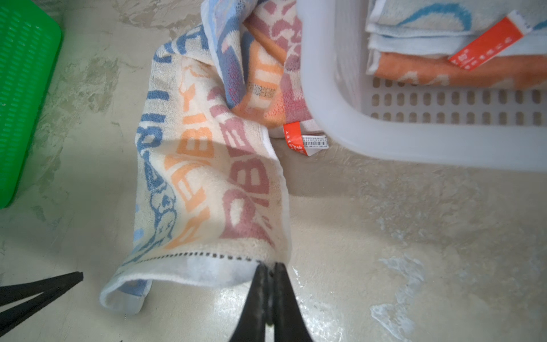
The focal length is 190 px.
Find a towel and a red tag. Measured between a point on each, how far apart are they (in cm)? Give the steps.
Towel: pixel (196, 95), depth ≈ 20.3 cm
Red tag: pixel (291, 128), depth ≈ 17.9 cm
Gap in the image plane ≈ 10.4 cm
Depth gap = 20.3 - 17.9 = 2.4 cm
Straight-line distance = sqrt(gap in the image plane^2 + depth gap^2) = sqrt(10.4^2 + 2.4^2) = 10.7 cm
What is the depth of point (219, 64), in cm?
17.6
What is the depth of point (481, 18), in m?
0.122
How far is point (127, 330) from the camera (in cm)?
21.6
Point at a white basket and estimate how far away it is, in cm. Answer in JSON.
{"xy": [487, 141], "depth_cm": 6.3}
